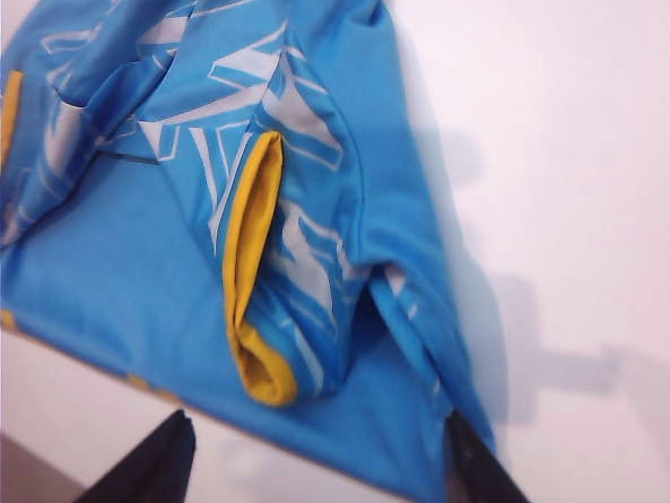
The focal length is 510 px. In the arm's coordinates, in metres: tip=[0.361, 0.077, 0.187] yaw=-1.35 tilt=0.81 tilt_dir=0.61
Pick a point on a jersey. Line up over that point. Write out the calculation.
Jersey: at (148, 254)
Where the gripper would land: (477, 368)
Gap right in the picture ≈ -0.201 m
Gap up in the picture ≈ 0.059 m
Picture right, in the arm's axes = (cos(yaw), sin(yaw)) = (cos(-1.35), sin(-1.35)) = (0.219, -0.976)
Picture up, in the arm's axes = (-sin(yaw), cos(yaw)) = (0.976, 0.219)
Move = gap right × picture right + gap up × picture up = -0.201 × (0.219, -0.976) + 0.059 × (0.976, 0.219) = (0.014, 0.209) m
New position = tip + move = (0.361, 0.077) + (0.014, 0.209) = (0.375, 0.286) m
Distance to move = √(0.014² + 0.209²) = 0.209 m
Lined up to begin with (within 0.02 m)? 0.209 ≥ 0.02, so no
